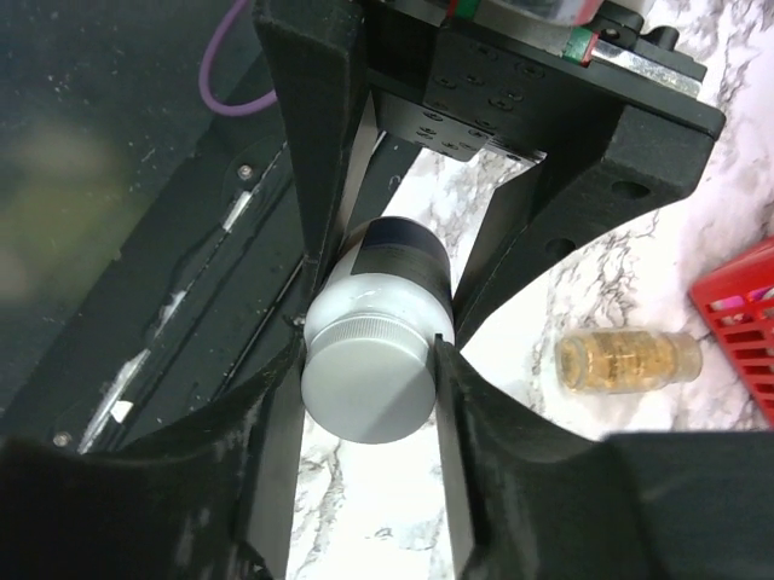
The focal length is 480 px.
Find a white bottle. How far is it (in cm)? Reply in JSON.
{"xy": [377, 314], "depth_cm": 13.6}
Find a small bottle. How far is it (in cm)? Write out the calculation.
Position in the image: (606, 359)
Edge pixels: (628, 329), (628, 392)
Size in pixels = 392 - 329 = 63 px
Real size ≈ 4.6 cm
Depth = focal length × real size / size in pixels = 480 × 4.6 / 63 = 35.0 cm
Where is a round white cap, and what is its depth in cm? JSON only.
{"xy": [367, 380], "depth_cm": 13.2}
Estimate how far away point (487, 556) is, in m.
0.072
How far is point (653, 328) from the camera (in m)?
0.399
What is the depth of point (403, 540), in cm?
35.0
